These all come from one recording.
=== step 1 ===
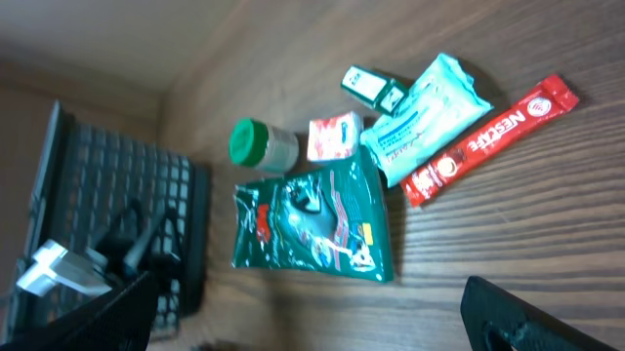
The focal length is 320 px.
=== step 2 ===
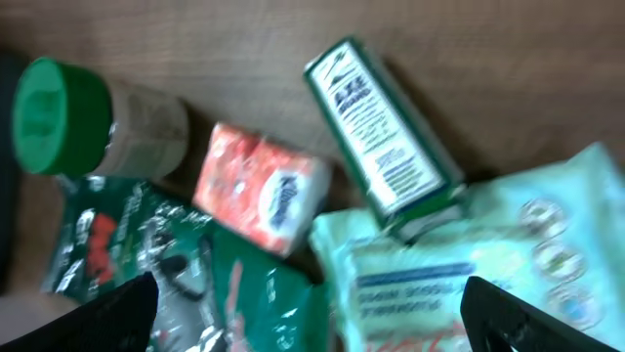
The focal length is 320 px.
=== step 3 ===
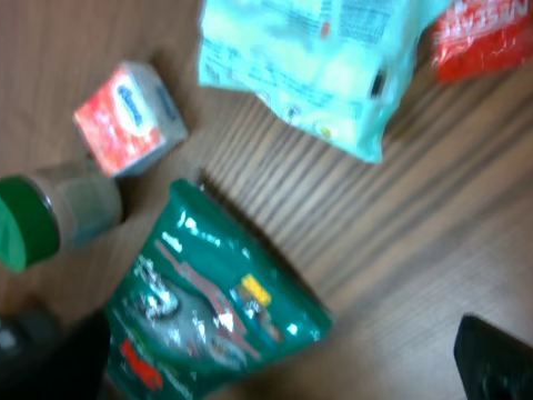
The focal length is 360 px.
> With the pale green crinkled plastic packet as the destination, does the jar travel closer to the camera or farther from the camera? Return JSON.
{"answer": "closer"}
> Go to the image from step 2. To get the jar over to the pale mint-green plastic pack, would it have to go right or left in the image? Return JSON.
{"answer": "right"}
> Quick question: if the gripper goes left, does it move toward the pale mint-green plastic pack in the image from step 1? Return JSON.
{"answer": false}
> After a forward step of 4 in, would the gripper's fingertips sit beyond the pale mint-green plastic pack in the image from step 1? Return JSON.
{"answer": false}
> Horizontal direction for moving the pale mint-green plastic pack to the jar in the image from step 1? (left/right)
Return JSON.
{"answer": "left"}
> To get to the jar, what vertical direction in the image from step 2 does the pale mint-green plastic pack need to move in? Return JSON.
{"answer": "up"}
